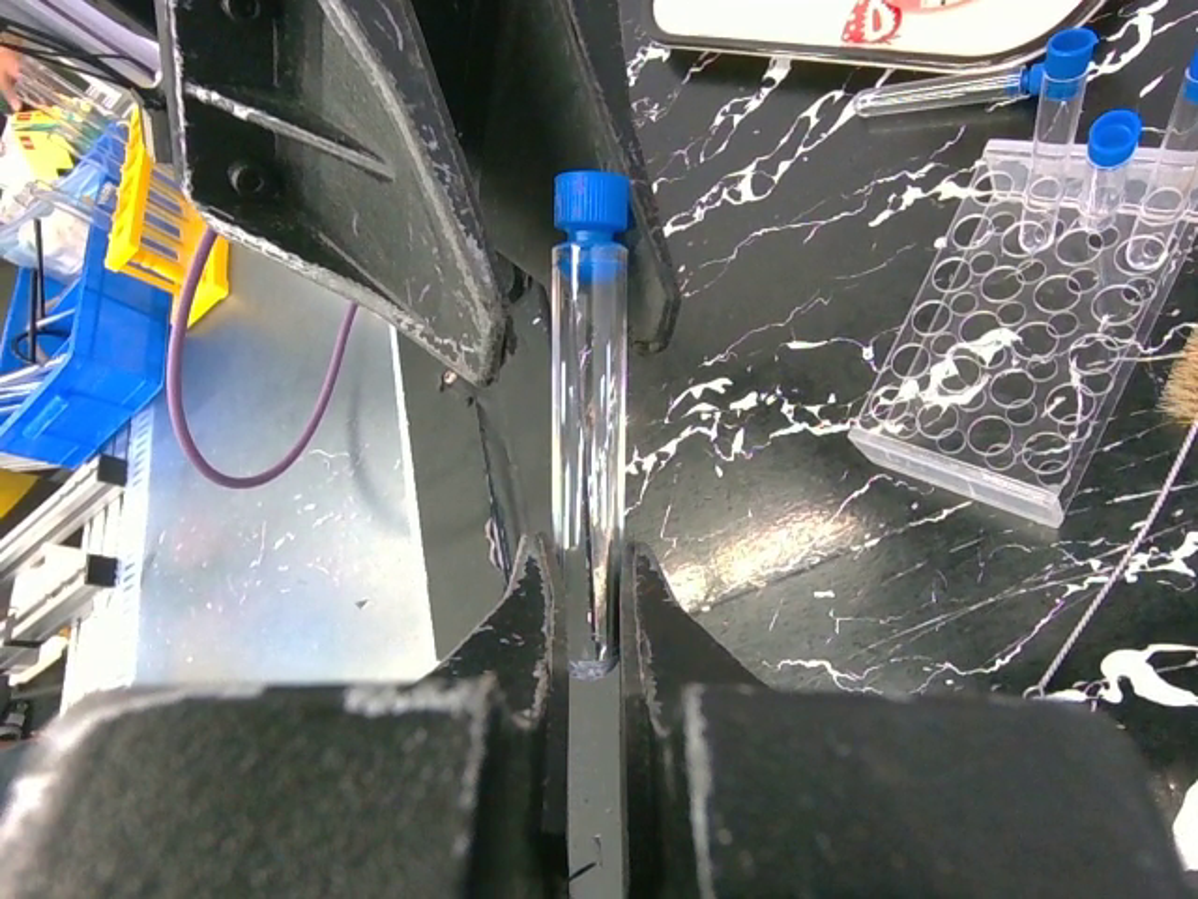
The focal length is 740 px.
max dimension of the blue-capped test tube seen at 592,197:
0.08 meters
the blue-capped test tube seen at 592,197 distance to camera:
0.12 meters
